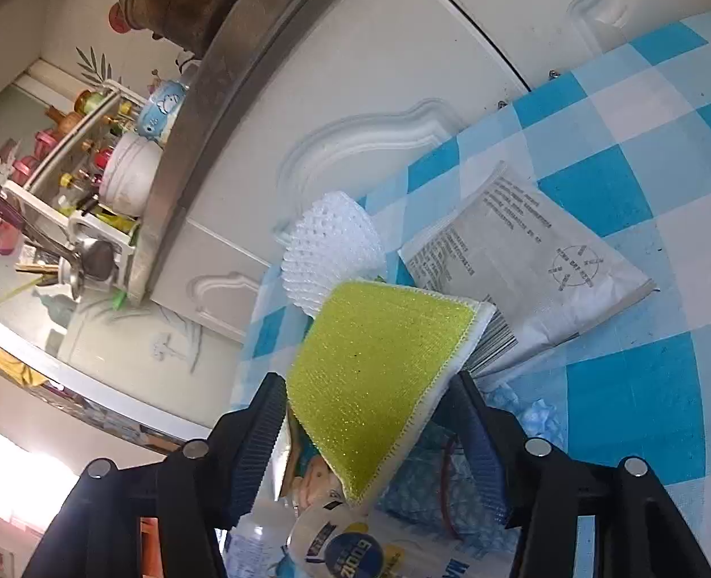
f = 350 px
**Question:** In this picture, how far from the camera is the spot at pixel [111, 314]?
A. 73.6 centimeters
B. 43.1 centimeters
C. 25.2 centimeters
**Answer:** A

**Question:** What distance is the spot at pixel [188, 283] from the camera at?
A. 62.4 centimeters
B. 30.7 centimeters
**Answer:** A

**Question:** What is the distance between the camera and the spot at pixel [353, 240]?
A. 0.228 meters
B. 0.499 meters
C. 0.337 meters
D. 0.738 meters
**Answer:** A

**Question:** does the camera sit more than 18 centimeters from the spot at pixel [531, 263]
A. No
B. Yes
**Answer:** A

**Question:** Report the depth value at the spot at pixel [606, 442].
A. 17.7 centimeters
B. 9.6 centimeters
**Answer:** B

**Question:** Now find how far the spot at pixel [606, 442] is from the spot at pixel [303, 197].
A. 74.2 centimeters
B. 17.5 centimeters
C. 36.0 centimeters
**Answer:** C

